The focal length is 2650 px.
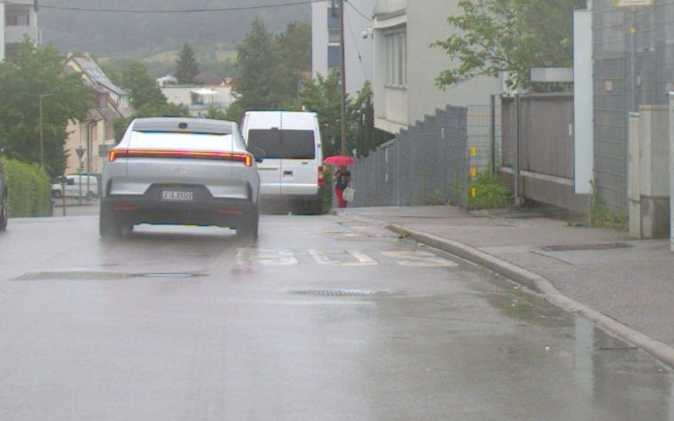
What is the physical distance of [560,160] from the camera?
168ft

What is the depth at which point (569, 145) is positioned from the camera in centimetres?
5043

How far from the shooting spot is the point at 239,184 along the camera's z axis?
31.9 m

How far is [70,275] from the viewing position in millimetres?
23655

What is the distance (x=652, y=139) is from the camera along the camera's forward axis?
97.2 ft

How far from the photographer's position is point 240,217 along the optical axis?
31.9 m

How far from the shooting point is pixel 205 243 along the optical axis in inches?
1195

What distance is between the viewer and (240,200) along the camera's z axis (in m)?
31.9
